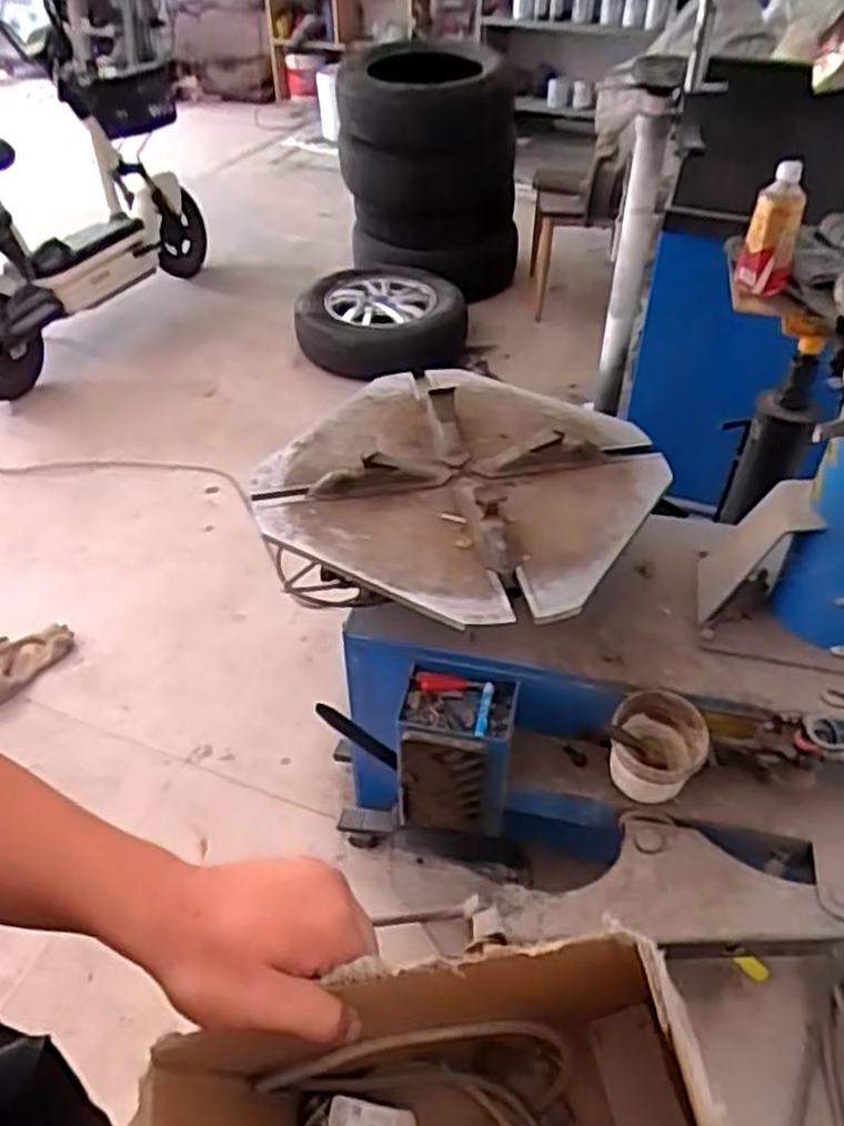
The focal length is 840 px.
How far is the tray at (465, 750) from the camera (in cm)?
123.6
